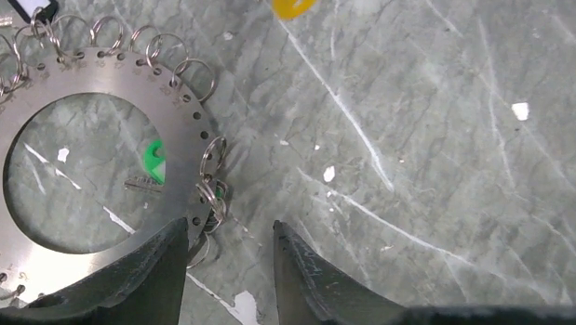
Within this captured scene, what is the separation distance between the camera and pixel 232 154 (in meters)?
0.210

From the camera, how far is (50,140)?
206 millimetres

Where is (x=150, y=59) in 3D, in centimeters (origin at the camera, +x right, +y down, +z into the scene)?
(-7.5, -5.6, 21.5)

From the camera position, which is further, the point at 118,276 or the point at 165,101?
the point at 165,101

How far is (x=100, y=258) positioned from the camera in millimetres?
192

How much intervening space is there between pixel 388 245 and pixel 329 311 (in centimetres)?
14.3

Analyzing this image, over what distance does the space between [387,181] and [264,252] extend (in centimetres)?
7.3

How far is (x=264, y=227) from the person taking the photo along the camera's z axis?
0.667ft

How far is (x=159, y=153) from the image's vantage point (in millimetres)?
208

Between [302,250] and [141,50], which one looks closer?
[302,250]

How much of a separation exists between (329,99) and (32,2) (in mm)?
179

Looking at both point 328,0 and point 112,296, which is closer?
point 112,296

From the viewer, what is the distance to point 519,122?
22.3 cm

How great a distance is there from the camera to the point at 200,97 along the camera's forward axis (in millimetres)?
216

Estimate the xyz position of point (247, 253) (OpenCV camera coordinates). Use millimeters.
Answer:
(-21, 46, 200)

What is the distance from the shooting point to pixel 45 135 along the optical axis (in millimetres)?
207

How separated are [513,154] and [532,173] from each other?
0.043 feet
